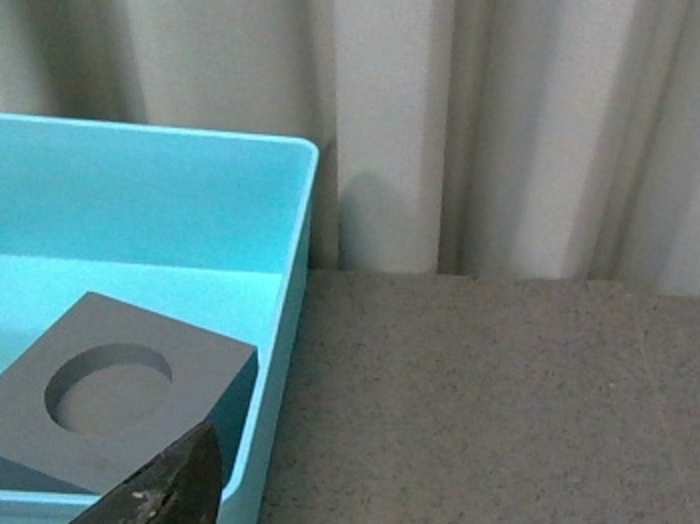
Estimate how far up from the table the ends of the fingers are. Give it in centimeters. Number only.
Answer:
27.1
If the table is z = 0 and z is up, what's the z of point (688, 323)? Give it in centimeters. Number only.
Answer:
0.0
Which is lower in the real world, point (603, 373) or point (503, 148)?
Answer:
point (603, 373)
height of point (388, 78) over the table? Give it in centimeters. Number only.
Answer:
14.1
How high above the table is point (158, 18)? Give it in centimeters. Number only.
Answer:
16.1
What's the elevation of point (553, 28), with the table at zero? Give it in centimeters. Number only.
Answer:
17.1
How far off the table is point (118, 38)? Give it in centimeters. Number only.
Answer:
13.8
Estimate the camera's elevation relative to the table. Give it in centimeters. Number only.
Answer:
35.1
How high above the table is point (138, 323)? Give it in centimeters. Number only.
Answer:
8.1
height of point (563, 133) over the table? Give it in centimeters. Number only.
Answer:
11.0
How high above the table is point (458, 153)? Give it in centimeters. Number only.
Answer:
7.8
